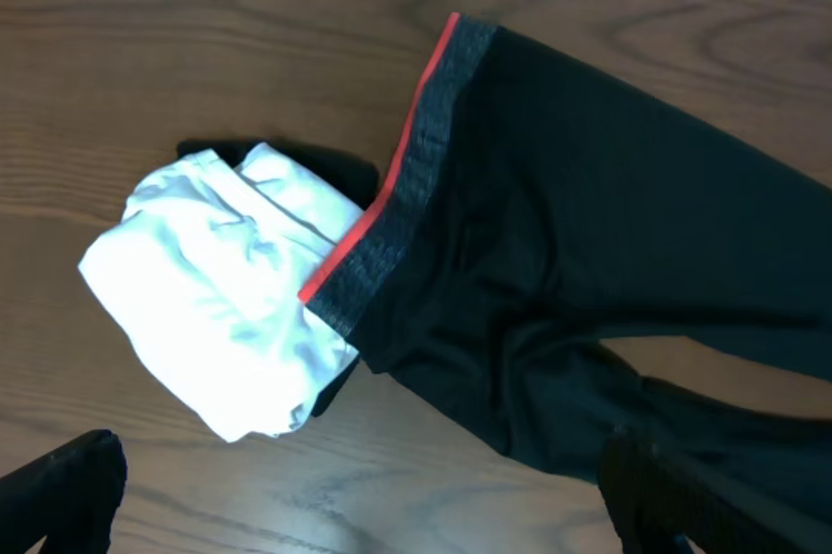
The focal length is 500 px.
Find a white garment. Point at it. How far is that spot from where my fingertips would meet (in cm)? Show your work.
Where the fingertips would meet: at (357, 454), depth ~ 9.5 cm
White garment: at (196, 271), depth ~ 38.2 cm
Forward = object depth - fingertip depth = 38.2 - 9.5 = 28.7 cm
Right of the fingertips ~ -12.6 cm
Down from the fingertips ~ -3.8 cm
Distance = sqrt(forward**2 + right**2 + down**2) = sqrt(28.7**2 + (-12.6)**2 + (-3.8)**2) = 31.6 cm
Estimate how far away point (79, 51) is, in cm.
50.4
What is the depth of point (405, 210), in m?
0.427
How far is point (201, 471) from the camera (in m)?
0.438
